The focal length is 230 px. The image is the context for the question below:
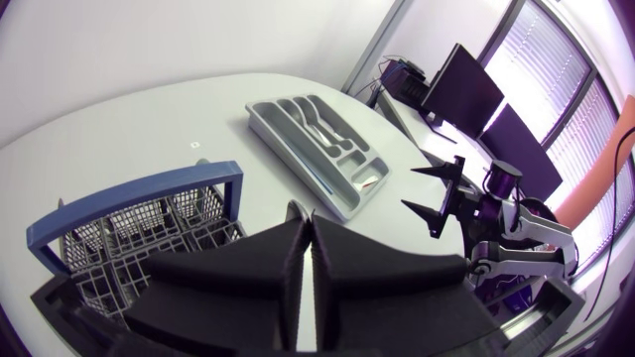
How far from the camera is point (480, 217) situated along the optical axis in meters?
0.31

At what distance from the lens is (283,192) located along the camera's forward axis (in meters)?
0.46

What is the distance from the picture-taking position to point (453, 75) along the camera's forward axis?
102.2cm

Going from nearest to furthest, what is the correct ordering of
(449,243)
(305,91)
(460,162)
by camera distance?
(460,162) → (449,243) → (305,91)

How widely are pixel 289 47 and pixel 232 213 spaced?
803 millimetres

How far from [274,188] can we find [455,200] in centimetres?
35.4

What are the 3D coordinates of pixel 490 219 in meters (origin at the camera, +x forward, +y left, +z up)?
(0.298, -0.331, -0.105)

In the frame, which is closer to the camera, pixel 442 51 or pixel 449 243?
pixel 449 243

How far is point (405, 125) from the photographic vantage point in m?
1.09

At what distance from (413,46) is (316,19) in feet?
3.73

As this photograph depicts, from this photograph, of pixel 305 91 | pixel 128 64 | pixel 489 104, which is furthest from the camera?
pixel 489 104

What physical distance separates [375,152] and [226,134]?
0.42m

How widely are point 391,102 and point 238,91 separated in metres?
0.95

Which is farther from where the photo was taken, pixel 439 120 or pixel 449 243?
pixel 439 120

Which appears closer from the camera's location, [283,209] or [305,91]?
[283,209]

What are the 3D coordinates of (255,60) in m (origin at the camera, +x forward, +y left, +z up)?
(0.764, 0.197, 0.376)

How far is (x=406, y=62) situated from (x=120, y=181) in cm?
153.6

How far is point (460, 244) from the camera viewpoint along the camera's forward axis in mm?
587

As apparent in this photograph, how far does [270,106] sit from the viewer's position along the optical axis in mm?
573

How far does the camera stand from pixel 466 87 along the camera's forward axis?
1.07m

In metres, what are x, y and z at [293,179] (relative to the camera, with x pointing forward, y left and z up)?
(0.493, 0.033, -0.040)

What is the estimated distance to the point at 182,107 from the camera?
0.50m

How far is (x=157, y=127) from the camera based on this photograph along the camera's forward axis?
42.3 cm
